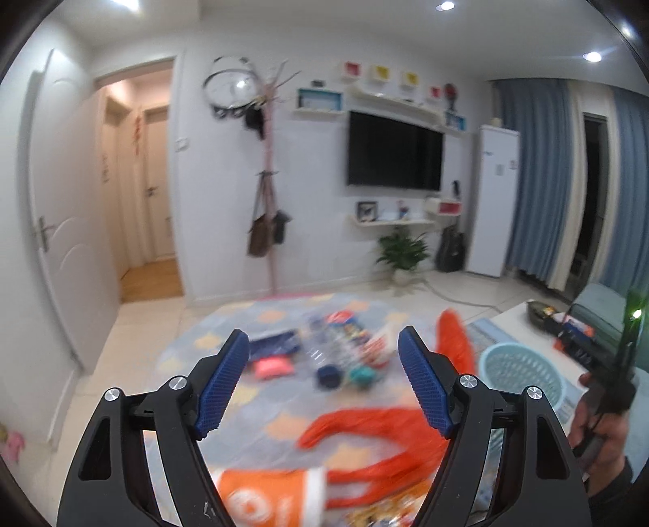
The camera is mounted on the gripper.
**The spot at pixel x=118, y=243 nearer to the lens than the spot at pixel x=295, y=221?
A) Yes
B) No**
B)

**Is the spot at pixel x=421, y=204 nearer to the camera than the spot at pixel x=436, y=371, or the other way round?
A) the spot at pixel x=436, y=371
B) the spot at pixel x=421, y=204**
A)

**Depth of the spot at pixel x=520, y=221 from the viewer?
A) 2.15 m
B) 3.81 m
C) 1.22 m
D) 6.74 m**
A)

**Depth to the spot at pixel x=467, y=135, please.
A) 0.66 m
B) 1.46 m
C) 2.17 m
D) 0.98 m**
C)

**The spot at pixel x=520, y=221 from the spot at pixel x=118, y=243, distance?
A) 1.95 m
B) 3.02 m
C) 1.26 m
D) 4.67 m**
D)

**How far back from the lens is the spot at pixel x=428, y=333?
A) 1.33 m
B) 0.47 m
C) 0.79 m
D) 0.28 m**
B)

